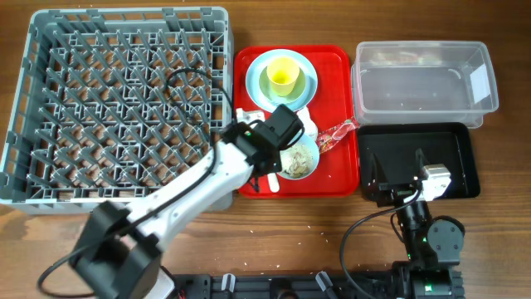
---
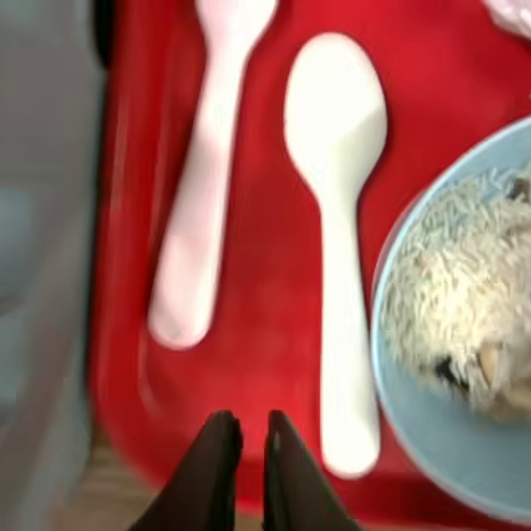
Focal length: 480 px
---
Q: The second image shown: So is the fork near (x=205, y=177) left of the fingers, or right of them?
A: left
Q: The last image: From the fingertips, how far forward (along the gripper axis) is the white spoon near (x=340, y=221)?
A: 87 millimeters along the approach axis.
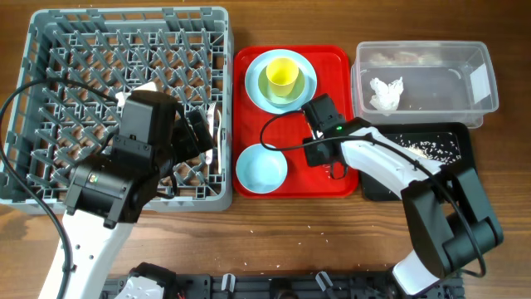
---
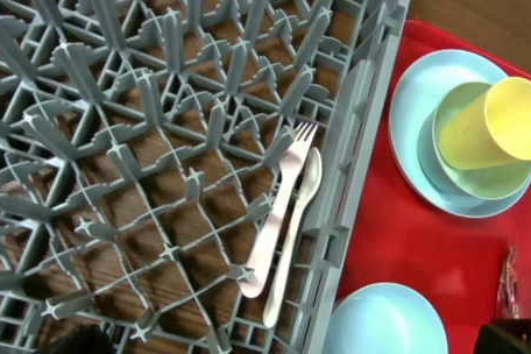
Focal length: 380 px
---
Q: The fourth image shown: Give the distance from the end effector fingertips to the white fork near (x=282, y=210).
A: About 225 millimeters straight-line.
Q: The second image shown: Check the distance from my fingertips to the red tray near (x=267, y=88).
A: 116 millimeters from the fingertips.
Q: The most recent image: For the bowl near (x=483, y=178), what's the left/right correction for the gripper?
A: 196 millimeters to the right to line up with the bowl near (x=483, y=178).
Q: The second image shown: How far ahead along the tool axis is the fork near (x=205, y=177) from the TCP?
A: 90 millimeters in the pointing direction.
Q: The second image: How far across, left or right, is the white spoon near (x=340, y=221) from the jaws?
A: About 31 millimeters to the right, I think.
